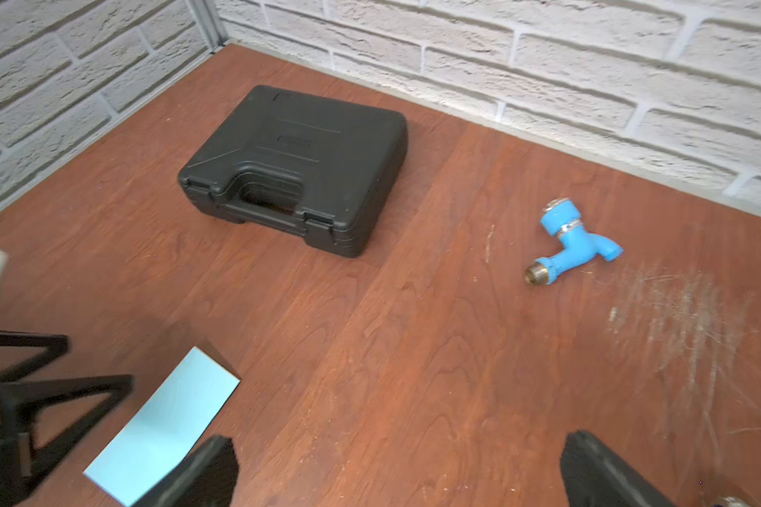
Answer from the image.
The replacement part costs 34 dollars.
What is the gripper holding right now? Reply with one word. Nothing
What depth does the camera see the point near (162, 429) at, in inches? 12.7 in
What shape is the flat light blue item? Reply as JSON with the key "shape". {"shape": "rectangle"}
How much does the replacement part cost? 34 dollars
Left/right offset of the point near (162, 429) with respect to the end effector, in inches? Left 9.0 in
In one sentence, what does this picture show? A wooden surface beside white brick-patterned walls holds a black plastic case, a blue tap-like fitting, a flat light blue item and a partly visible black object.
